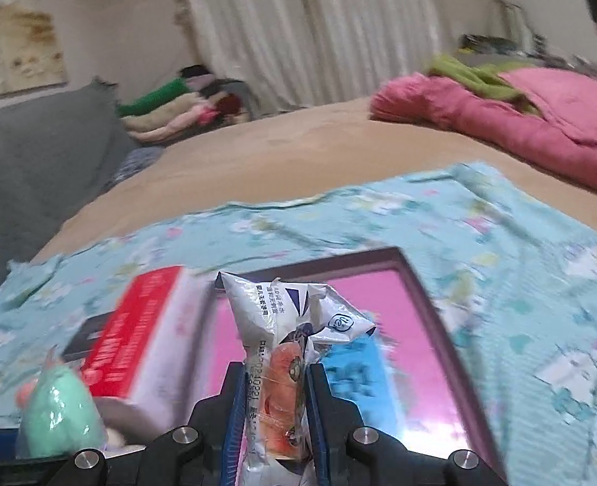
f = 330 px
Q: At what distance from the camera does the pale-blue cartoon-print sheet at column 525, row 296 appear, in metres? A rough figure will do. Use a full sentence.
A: In this image, the depth of the pale-blue cartoon-print sheet at column 525, row 296 is roughly 0.28 m.
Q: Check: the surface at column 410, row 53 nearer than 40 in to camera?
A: No.
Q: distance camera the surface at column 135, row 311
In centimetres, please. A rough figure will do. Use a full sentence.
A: The range from the camera to the surface at column 135, row 311 is 27 cm.
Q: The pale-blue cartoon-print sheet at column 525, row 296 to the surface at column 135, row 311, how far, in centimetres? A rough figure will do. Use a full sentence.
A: The direct distance between the pale-blue cartoon-print sheet at column 525, row 296 and the surface at column 135, row 311 works out to 39 cm.
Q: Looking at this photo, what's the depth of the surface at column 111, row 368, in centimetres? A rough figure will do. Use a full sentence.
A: From where the picture was taken, the surface at column 111, row 368 is about 21 cm away.
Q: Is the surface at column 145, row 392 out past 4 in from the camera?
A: Yes.
